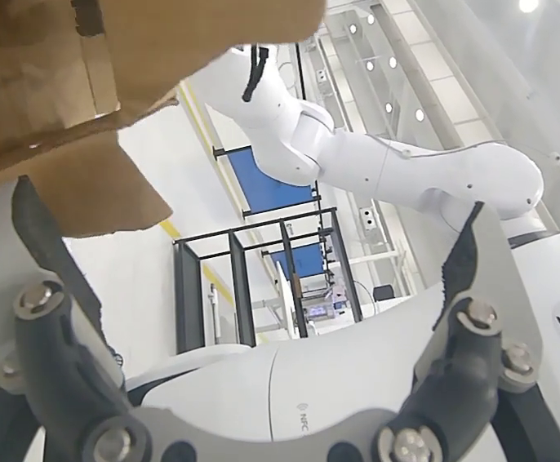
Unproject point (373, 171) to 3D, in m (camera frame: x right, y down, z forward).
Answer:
(0.121, -0.077, 0.506)

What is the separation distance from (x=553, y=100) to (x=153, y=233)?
4.66 m

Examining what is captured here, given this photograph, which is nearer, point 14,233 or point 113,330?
point 14,233

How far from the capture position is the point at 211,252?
294.2 cm

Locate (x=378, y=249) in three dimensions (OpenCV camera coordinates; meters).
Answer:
(1.405, 0.256, 5.702)

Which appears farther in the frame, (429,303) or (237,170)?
(237,170)

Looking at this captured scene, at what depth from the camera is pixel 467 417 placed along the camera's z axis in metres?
0.07

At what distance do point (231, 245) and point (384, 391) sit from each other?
85.40 inches

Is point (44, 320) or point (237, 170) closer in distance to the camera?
point (44, 320)

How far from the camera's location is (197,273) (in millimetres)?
2761

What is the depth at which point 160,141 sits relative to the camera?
266.8 centimetres

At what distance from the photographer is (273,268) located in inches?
155.47

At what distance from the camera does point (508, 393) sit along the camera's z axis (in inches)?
3.10

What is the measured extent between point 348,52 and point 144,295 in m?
5.87

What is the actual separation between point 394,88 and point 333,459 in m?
6.80

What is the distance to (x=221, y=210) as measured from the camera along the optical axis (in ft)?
13.41

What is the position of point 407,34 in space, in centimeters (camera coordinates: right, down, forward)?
(194.5, -296.0, 564.3)

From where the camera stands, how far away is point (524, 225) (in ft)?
1.59

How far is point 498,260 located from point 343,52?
7.16 meters

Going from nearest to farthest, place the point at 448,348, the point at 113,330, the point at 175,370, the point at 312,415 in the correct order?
the point at 448,348
the point at 312,415
the point at 175,370
the point at 113,330

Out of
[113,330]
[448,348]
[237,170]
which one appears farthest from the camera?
[237,170]

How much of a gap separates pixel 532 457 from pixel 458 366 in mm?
20

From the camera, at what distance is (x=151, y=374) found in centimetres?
63.6
